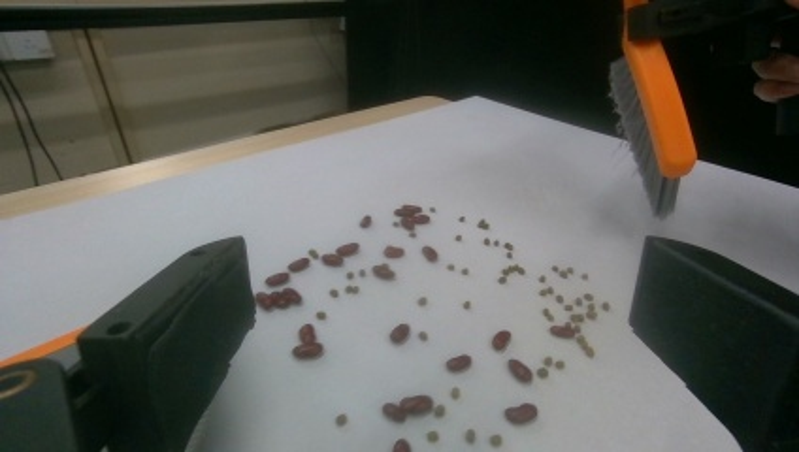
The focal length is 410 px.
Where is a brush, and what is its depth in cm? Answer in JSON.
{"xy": [645, 91], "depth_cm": 28.2}
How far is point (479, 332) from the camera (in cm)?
24.6
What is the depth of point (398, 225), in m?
0.338
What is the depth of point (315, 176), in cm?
40.8
